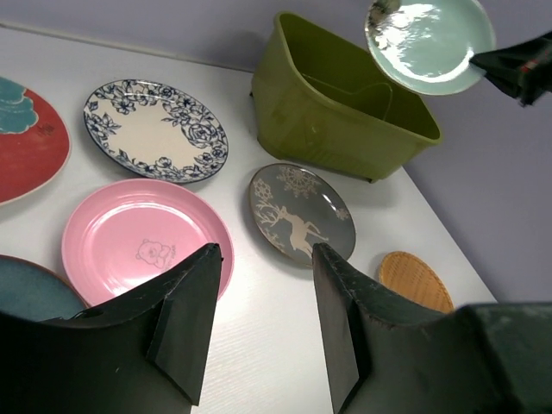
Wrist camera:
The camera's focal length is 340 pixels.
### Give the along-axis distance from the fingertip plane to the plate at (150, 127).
13.9 in

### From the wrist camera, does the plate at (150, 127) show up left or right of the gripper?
Left

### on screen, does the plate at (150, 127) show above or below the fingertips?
Above

